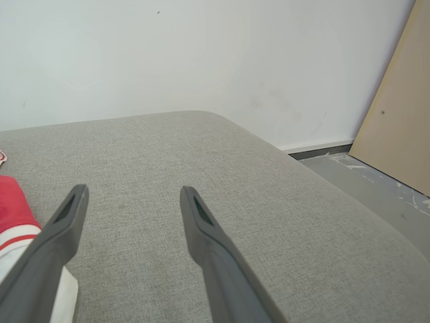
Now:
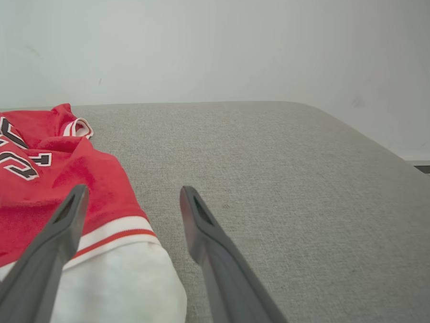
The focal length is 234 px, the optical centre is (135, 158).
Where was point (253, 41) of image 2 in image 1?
[161, 61]
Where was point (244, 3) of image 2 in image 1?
[147, 29]
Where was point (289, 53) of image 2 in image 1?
[192, 70]
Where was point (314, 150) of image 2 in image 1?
[201, 150]
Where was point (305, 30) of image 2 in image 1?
[201, 49]
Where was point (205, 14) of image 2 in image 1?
[115, 39]
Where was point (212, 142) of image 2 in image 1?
[118, 154]
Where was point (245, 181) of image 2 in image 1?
[141, 183]
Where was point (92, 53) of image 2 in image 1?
[11, 79]
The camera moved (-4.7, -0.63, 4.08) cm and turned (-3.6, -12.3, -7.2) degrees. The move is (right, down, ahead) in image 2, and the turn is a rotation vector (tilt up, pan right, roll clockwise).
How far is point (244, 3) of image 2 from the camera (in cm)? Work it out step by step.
In image 1: (147, 29)
Lens distortion: too large to triangulate
Estimated depth: about 52.7 cm
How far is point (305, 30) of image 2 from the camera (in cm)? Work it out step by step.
In image 1: (201, 49)
Lens distortion: too large to triangulate
Estimated depth: about 55.7 cm
